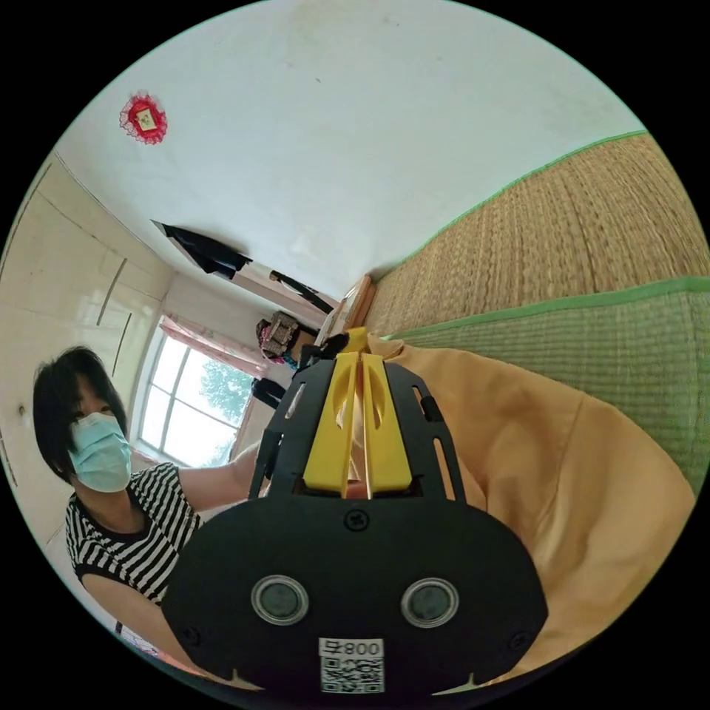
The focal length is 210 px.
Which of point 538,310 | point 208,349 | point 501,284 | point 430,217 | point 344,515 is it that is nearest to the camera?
point 344,515

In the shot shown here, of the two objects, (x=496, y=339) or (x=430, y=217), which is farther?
(x=430, y=217)

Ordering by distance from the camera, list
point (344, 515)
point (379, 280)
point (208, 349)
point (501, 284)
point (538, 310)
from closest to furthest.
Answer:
point (344, 515)
point (538, 310)
point (501, 284)
point (379, 280)
point (208, 349)

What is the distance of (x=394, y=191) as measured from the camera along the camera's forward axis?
528 mm

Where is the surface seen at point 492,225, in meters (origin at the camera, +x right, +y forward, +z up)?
(0.310, 0.354, 0.314)

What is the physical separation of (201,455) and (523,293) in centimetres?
599.6

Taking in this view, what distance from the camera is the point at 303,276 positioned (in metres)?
1.390

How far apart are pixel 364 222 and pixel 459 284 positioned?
1.731 ft

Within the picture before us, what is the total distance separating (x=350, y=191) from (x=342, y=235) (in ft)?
0.857

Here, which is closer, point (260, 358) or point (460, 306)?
point (460, 306)

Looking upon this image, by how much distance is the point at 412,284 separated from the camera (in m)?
0.671

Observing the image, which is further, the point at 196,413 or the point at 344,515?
the point at 196,413

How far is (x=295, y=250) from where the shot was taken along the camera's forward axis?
108.8 cm

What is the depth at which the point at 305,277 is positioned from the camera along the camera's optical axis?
1399mm

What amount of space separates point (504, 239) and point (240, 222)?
129.7cm

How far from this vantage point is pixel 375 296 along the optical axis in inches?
40.04

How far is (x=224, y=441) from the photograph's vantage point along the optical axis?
4128mm

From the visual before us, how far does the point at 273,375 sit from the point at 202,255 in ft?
10.272

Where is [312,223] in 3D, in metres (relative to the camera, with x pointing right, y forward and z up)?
(-0.208, 0.822, 0.645)

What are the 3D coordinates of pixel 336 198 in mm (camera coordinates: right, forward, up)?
(-77, 639, 622)

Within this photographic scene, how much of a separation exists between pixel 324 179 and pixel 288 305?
238.7 centimetres

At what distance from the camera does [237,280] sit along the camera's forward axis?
255.7 cm

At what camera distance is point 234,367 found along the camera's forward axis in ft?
12.435
